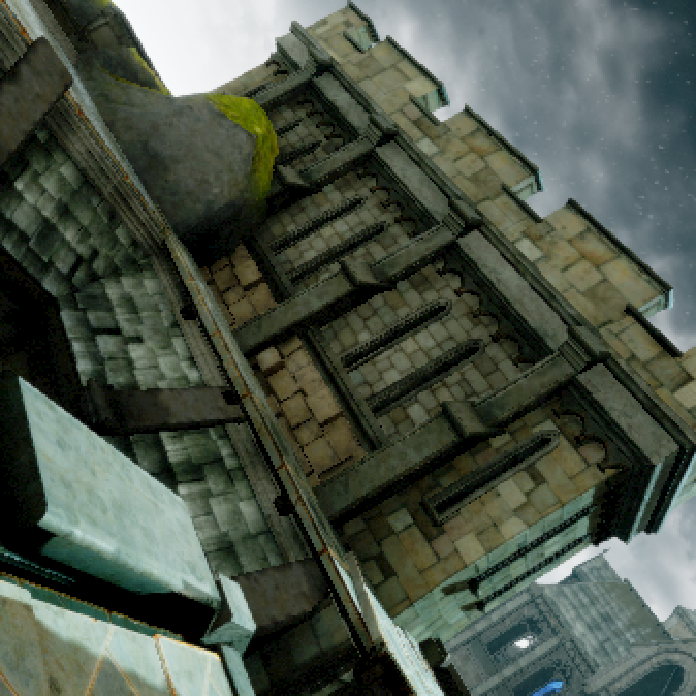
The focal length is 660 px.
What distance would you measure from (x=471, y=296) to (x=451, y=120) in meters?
4.53

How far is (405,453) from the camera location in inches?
391

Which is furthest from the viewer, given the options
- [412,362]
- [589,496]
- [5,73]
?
[412,362]

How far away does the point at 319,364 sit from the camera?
1173 centimetres

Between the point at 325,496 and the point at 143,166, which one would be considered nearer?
the point at 325,496

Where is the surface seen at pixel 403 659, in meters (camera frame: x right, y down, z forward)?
(0.68, 3.71, 7.91)

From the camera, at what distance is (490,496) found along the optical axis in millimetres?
9802

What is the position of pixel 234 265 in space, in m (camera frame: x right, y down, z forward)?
(-2.25, -1.67, 13.32)

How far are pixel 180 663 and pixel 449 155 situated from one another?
11.8 metres

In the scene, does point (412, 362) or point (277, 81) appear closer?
point (412, 362)

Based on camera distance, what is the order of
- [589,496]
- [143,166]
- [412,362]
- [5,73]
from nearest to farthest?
[5,73], [589,496], [412,362], [143,166]

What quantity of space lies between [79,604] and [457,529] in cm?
750

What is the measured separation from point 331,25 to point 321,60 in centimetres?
209

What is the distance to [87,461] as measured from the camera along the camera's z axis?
3559 mm

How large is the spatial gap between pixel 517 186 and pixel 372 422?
556 cm

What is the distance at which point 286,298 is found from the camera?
12.6 metres

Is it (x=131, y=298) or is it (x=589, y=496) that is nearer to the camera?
(x=589, y=496)

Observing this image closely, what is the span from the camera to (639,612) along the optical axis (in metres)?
46.7

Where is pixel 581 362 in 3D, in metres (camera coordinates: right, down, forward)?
(3.63, 0.21, 10.10)

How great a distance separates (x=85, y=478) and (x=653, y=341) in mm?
9177

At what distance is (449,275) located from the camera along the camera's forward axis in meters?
12.1

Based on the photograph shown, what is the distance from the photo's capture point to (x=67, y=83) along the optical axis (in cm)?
921

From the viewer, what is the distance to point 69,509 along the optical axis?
305 centimetres
